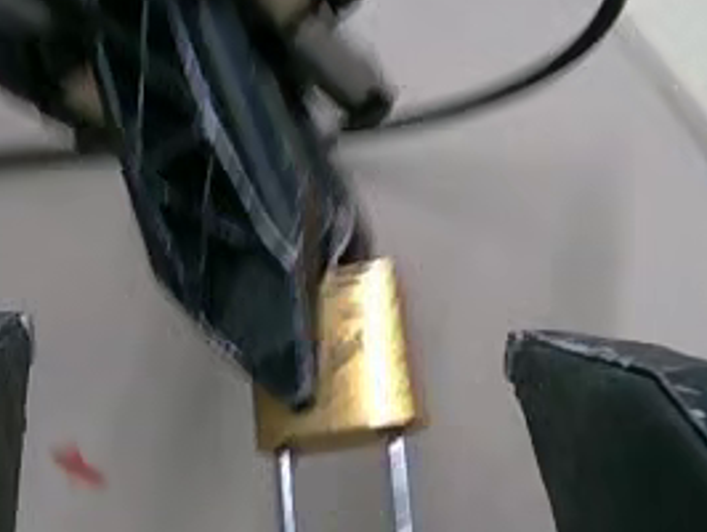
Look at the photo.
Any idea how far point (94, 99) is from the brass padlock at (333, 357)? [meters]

roughly 0.061 m

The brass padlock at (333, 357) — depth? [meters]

roughly 0.145 m

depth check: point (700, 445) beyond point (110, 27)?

no

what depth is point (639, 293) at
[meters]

roughly 0.289 m

